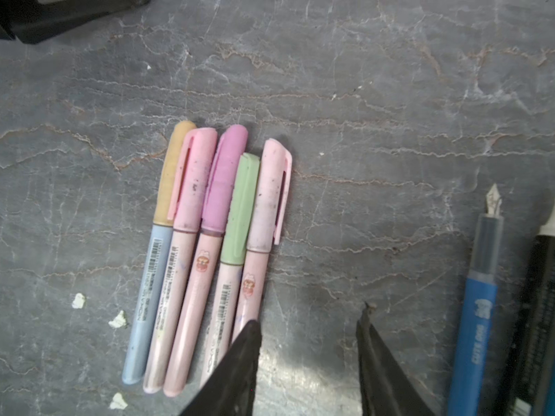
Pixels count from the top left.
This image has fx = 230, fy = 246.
Please tell me the depth of the point at [339, 238] as seen from the camera.
Options: 3 inches | 10 inches | 1 inch | 5 inches
Answer:
5 inches
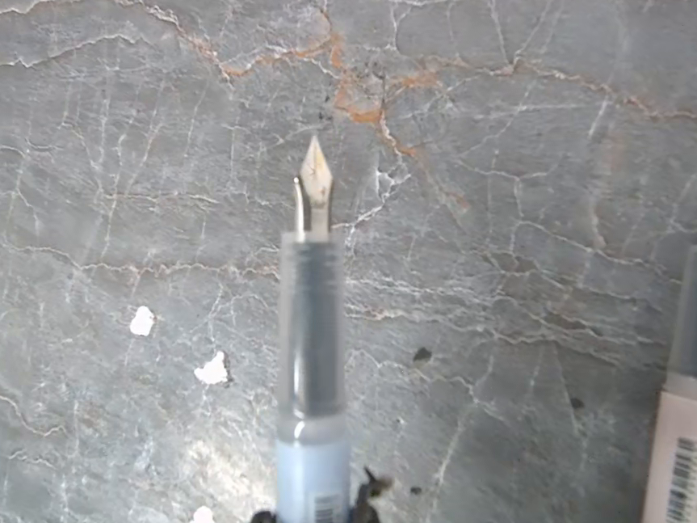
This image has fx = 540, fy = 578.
Please tell me the depth of the point at [596, 191] as seen from the camera.
Options: 12 inches | 6 inches
Answer:
6 inches
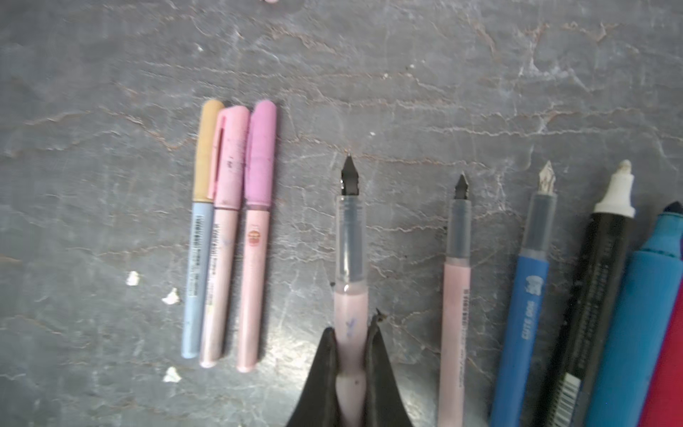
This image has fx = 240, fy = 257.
Please tell me the depth of the point at [464, 157] as seen from the camera.
Options: 2 inches | 5 inches | 3 inches | 1 inch
Answer:
5 inches
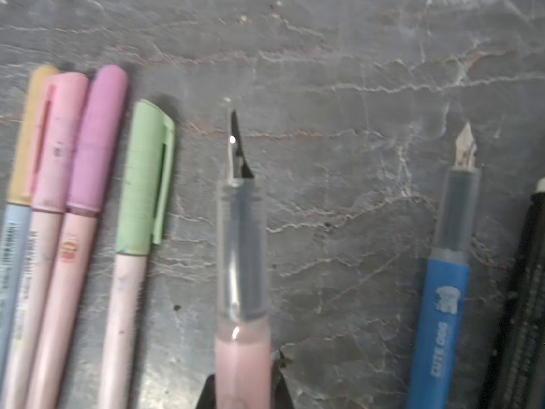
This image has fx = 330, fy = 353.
Please tell me the depth of the point at [459, 78] as seen from the camera.
Options: 9 inches | 5 inches | 3 inches | 2 inches
Answer:
5 inches
